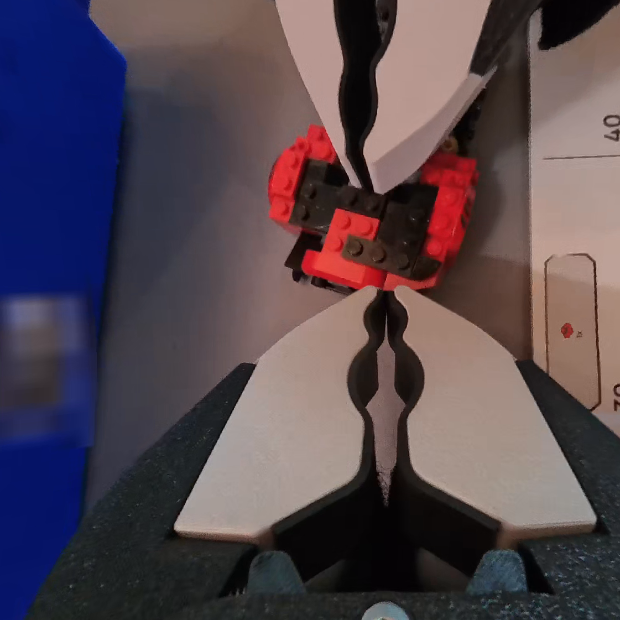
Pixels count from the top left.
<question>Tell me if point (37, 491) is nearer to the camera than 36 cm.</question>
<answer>yes</answer>
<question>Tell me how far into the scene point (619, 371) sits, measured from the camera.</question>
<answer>approx. 13.3 cm</answer>
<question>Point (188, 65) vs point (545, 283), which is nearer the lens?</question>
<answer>point (545, 283)</answer>
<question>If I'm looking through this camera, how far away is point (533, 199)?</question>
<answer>approx. 15.1 cm</answer>
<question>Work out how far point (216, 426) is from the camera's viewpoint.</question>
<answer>approx. 8.5 cm</answer>
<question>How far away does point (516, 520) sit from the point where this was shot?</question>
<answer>approx. 5.9 cm</answer>
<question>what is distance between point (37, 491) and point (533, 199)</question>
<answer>approx. 20.2 cm</answer>
